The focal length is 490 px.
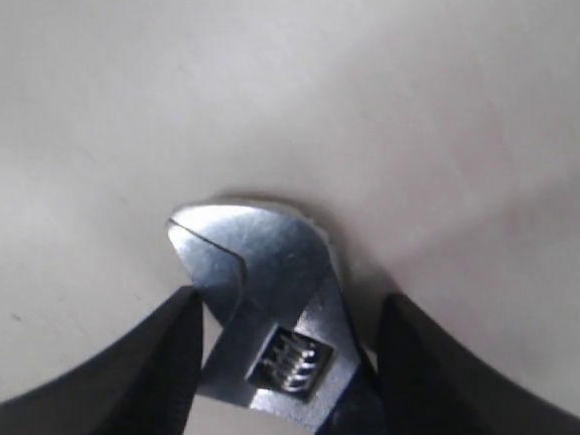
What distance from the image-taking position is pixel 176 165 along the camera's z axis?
0.124 meters

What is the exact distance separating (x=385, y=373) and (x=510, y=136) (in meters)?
0.058

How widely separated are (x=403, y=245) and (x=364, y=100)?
35 mm

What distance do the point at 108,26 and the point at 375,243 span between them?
0.083 metres

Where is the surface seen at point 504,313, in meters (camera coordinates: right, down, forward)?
(0.050, 0.022, 0.116)

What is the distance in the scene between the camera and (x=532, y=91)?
99 millimetres

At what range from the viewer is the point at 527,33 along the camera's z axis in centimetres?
9.5

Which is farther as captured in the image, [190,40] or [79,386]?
[190,40]

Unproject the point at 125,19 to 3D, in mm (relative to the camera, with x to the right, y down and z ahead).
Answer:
(-39, -47, 114)

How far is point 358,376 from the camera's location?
0.384 ft

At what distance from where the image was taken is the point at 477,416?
0.224 feet

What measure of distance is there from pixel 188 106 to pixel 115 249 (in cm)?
4.8

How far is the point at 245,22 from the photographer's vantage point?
0.108 m

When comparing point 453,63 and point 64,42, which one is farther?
point 64,42

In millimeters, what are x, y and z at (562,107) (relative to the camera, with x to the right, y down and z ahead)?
(54, -22, 98)

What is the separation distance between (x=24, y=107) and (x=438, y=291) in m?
0.117

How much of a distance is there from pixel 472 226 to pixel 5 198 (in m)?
0.128

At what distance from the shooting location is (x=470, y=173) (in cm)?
10.7

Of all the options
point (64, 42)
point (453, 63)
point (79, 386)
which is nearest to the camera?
point (79, 386)

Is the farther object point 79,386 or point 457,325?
point 457,325

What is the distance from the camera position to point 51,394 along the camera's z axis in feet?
0.226

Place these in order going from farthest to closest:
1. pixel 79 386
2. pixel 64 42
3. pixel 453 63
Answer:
pixel 64 42
pixel 453 63
pixel 79 386

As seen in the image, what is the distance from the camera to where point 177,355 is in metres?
0.095
